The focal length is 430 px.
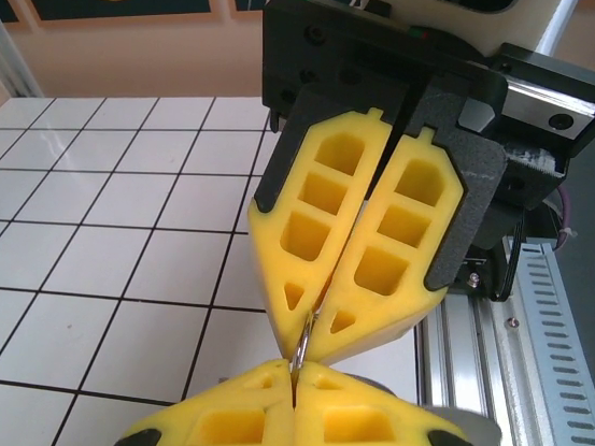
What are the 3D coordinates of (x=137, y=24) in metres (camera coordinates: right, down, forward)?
(-0.267, -0.332, 0.700)

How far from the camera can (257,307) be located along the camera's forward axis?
0.422 meters

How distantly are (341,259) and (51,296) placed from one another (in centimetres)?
44.8

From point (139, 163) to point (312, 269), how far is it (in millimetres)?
550

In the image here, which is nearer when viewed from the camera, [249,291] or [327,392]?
[327,392]

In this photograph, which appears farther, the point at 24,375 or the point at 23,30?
the point at 23,30

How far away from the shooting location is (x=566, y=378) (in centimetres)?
35.4

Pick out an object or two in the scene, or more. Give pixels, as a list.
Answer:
- keyring [303, 340]

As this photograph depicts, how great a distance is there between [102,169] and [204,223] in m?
0.203

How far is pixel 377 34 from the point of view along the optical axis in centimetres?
11.8

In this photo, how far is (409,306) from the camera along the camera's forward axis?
102 mm

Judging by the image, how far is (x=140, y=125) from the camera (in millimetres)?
663

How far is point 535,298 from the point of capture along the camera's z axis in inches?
16.01

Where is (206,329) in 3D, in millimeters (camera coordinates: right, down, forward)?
(-89, 104, 410)

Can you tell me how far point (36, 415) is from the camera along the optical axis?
1.192 ft

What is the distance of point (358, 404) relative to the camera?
72 millimetres

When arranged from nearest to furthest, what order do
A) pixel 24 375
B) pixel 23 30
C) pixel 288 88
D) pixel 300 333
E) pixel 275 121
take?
1. pixel 300 333
2. pixel 288 88
3. pixel 275 121
4. pixel 24 375
5. pixel 23 30

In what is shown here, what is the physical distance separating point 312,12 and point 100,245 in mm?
451
